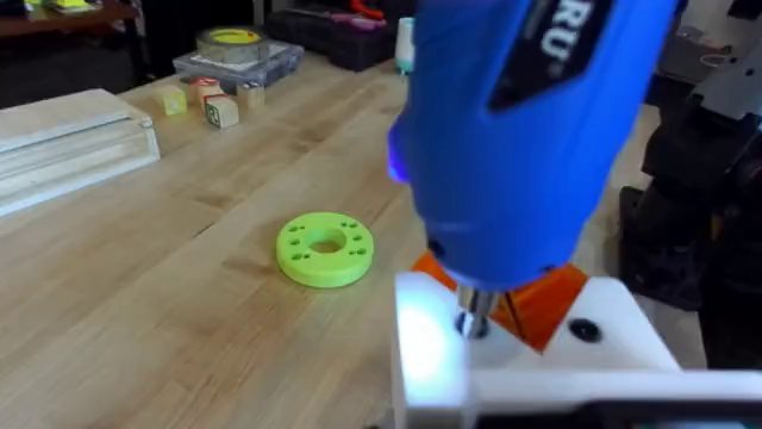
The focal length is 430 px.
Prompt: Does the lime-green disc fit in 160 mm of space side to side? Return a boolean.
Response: true

